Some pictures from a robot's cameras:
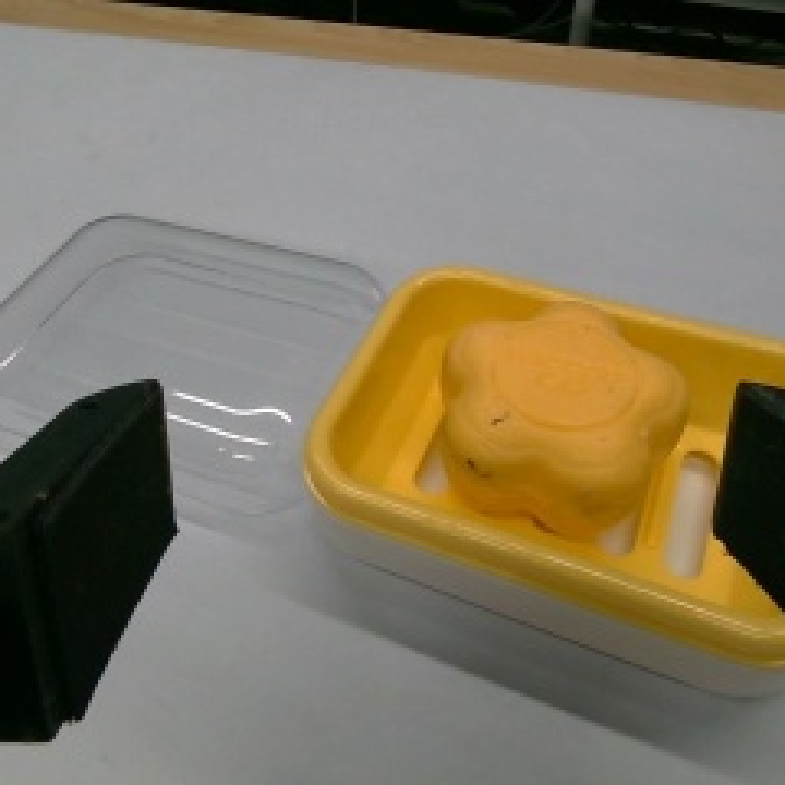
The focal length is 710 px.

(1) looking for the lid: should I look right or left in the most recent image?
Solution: Left.
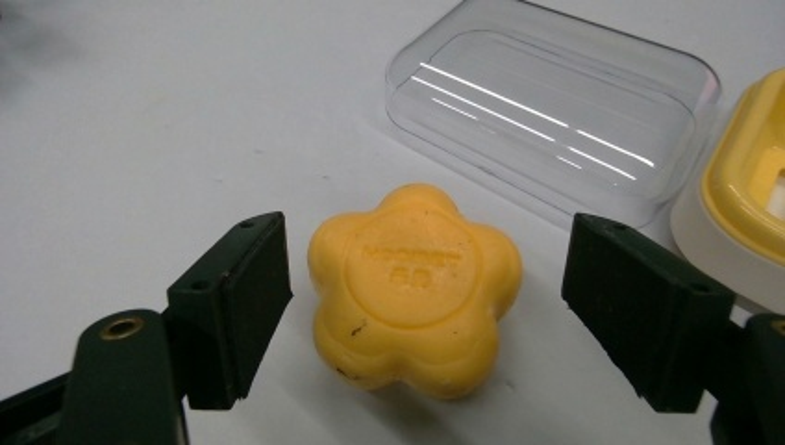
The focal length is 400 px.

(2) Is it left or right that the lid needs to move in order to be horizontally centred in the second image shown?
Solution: Left.
